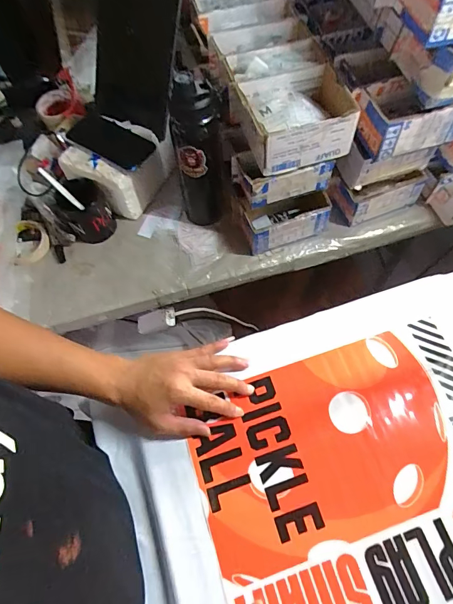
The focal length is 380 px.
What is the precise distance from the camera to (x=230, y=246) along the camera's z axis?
2.489ft

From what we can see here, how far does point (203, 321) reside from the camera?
3.263ft

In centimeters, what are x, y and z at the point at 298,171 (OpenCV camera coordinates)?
(12.2, -21.7, 62.9)

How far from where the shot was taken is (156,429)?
447 mm

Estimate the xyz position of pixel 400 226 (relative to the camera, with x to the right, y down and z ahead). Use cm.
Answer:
(35.5, -15.4, 75.0)

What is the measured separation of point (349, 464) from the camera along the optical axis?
43.6cm

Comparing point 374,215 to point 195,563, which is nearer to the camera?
point 195,563

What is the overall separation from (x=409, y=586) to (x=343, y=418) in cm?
18.3

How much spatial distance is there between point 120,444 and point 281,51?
2.183ft

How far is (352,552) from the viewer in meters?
0.397

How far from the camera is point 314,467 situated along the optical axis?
0.438 meters

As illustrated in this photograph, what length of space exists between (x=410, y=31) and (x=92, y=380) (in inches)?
25.82

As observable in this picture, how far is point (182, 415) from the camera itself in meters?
0.461

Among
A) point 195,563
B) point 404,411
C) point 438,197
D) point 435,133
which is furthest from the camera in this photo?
point 438,197

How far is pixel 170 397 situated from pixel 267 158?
1.261 ft

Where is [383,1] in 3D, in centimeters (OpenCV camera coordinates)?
(21.7, -41.5, 52.0)

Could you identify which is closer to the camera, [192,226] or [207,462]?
[207,462]

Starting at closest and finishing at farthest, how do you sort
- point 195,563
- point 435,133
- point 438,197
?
point 195,563
point 435,133
point 438,197

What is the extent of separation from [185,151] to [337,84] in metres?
0.280

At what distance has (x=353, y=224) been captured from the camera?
746 millimetres

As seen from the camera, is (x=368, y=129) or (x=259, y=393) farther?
(x=368, y=129)

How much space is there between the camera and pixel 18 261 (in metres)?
0.758

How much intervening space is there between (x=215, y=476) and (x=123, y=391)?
5.86 inches
